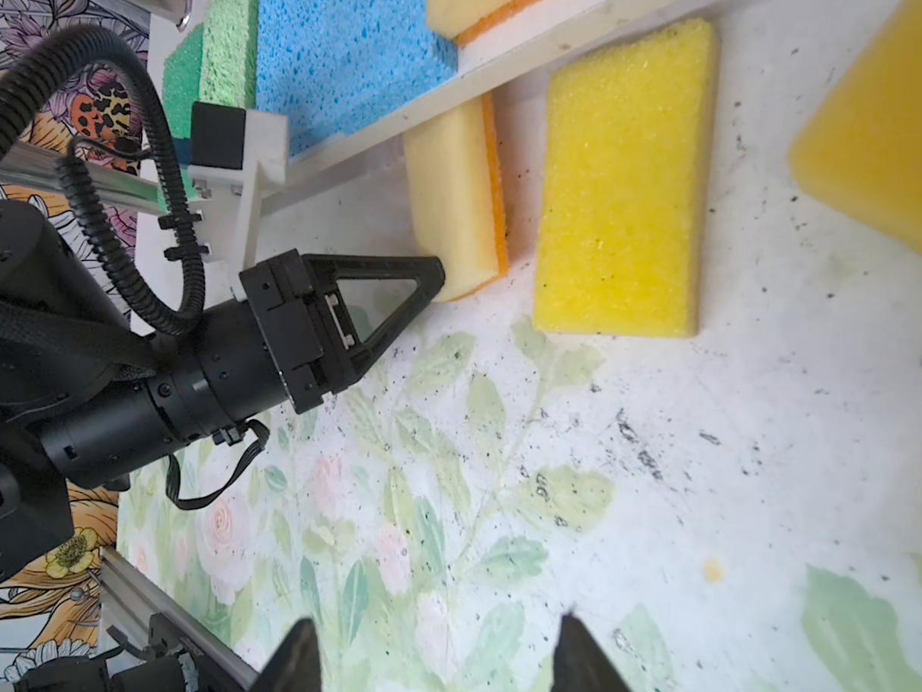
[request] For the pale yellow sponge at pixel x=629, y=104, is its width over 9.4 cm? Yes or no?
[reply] No
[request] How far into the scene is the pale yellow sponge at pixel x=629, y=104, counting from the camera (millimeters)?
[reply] 219 mm
